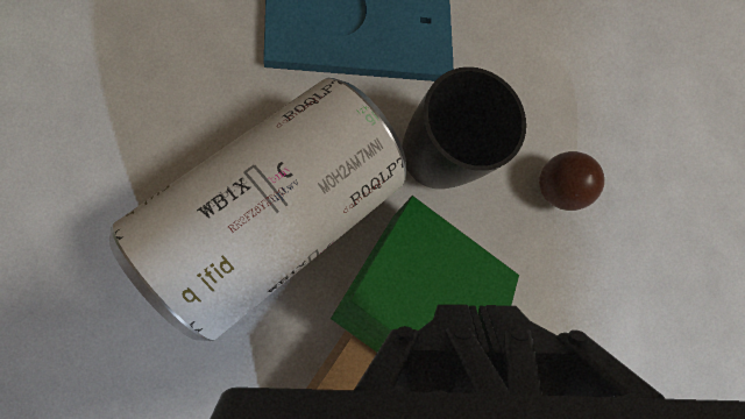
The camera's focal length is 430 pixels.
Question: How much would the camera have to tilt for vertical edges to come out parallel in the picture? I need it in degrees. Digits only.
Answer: 75

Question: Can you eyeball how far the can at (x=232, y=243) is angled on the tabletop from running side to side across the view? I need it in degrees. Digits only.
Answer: 41

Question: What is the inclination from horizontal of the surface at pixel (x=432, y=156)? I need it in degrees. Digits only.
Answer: 89

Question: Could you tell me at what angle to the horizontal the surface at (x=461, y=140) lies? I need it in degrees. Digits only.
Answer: 0

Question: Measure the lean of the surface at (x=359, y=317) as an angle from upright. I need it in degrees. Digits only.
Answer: 28

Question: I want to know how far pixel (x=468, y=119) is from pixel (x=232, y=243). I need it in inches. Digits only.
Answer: 6.1

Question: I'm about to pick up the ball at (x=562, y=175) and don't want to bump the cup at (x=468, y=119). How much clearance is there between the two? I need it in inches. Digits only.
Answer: 1.4

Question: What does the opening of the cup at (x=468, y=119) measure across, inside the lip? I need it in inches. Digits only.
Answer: 1.9

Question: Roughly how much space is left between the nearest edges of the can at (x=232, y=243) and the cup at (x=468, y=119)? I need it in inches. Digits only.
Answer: 0.5

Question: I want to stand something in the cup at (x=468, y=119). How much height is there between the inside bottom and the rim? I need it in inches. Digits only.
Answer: 1.9

